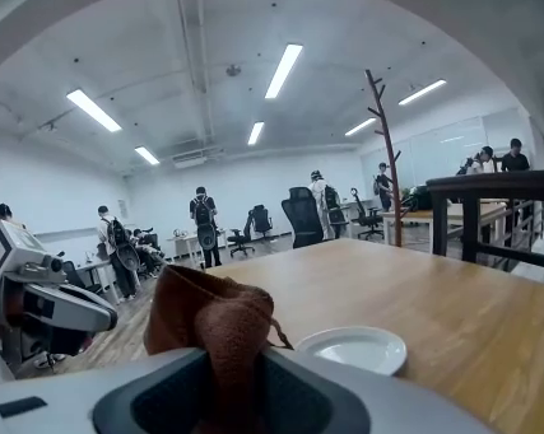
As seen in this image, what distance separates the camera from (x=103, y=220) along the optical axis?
272.5 centimetres

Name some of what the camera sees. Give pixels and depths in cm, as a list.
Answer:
- cloth (212, 313): 9.4 cm
- plate (356, 349): 25.8 cm

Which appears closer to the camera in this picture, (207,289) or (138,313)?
(207,289)

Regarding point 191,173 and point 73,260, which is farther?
point 191,173

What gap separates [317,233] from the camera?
2312 mm

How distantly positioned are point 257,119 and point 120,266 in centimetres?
476.1

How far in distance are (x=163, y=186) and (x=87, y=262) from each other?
3.055 m

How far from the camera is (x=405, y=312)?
0.335m

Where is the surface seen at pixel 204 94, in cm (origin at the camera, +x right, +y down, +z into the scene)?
(-122.3, -250.7, 351.7)

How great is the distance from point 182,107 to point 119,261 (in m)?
3.290

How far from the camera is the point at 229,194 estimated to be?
5527 millimetres

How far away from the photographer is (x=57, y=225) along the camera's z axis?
2.123 metres

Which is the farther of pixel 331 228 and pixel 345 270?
pixel 331 228

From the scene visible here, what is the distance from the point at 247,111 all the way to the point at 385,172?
13.344 feet

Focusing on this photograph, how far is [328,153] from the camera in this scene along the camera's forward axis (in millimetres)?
6486

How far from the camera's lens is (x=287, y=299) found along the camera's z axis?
473 millimetres

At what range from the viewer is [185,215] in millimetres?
5125

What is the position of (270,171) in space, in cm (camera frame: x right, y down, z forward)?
(-2.1, -138.1, 591.5)
